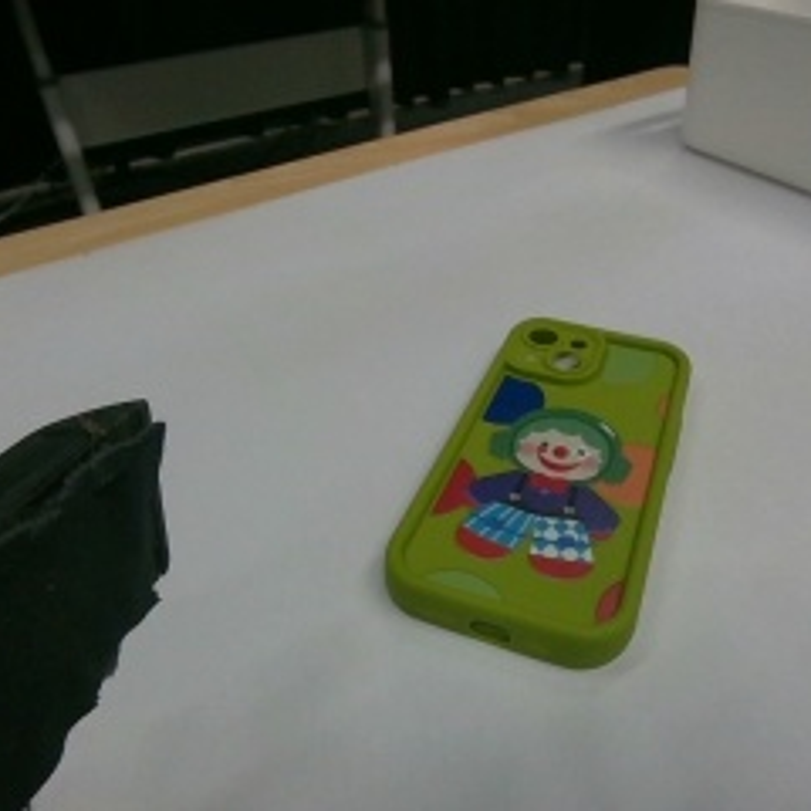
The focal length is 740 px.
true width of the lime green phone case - 7 centimetres
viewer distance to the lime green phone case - 22 centimetres
